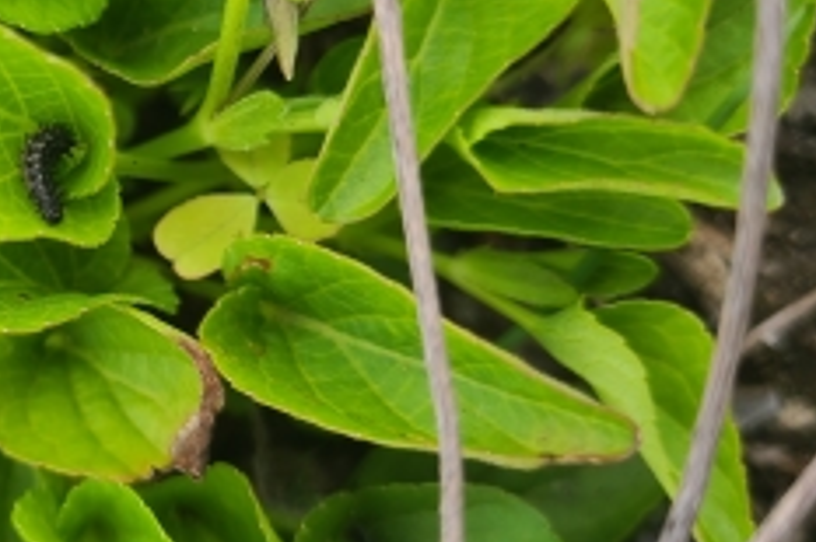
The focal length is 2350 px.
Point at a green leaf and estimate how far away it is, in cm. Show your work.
Location: (379, 365)
Edge pixels: (222, 298), (621, 456)
Size in pixels = √((621 − 222)² + (456 − 298)²) = 429 px
Actual size ≈ 3.2 cm
Distance = focal length × actual size / size in pixels = 2350 × 3.2 / 429 = 17.5 cm
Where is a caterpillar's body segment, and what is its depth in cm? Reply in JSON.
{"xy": [43, 169], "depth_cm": 17.5}
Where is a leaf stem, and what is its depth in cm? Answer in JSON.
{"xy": [229, 40], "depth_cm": 17.6}
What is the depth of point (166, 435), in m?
0.176
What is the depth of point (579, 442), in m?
0.162
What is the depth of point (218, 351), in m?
0.174
